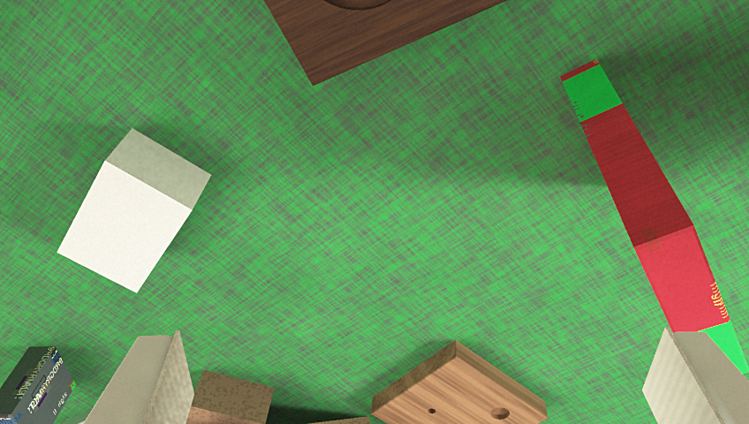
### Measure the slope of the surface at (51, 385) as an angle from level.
90 deg.

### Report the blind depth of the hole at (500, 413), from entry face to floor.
3 mm.

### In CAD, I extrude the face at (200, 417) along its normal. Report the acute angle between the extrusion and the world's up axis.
0 deg.

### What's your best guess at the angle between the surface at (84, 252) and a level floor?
0 deg.

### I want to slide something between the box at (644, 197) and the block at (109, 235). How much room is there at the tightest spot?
170 mm.

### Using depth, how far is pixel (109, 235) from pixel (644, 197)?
234 mm.

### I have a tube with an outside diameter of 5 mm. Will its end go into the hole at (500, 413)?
Yes.

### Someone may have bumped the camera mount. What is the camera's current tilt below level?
54 deg.

